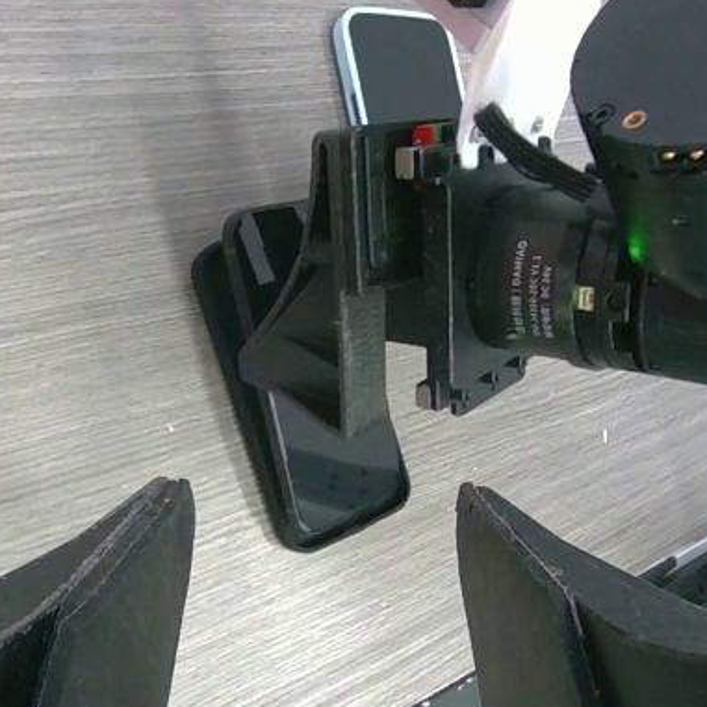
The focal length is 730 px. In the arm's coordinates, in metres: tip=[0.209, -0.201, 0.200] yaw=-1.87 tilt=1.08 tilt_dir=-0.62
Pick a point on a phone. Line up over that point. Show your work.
Phone: pixel (398, 56)
Where the gripper would land: (105, 499)
Offset right in the picture ≈ 0.138 m
Offset up in the picture ≈ 0.233 m
Picture right, in the arm's axes = (cos(yaw), sin(yaw)) = (cos(-1.87), sin(-1.87)) = (-0.295, -0.956)
Picture up, in the arm's axes = (-sin(yaw), cos(yaw)) = (0.956, -0.295)
Move = offset right × picture right + offset up × picture up = 0.138 × (-0.295, -0.956) + 0.233 × (0.956, -0.295) = (0.182, -0.201) m
Goal = tip + move = (0.209, -0.201) + (0.182, -0.201) = (0.391, -0.402) m
Distance to move = √(0.182² + (-0.201)²) = 0.271 m
Lined up before the move (within 0.02 m)? 0.271 ≥ 0.02, so no
